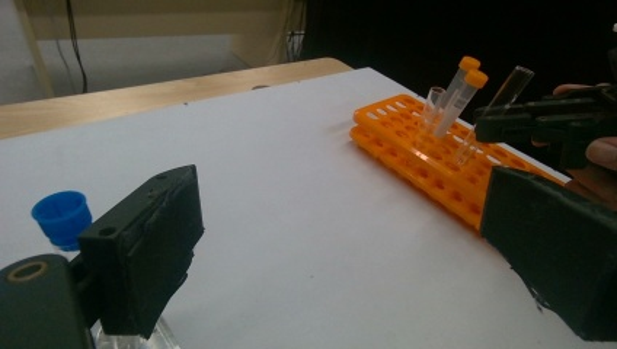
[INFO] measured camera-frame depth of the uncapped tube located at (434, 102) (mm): 336
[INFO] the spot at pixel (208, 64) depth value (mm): 1967
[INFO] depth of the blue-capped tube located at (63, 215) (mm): 116
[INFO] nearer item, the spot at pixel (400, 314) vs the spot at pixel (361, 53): spot at pixel (400, 314)
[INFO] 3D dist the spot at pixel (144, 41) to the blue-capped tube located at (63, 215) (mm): 2326
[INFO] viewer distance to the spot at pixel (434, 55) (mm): 1147
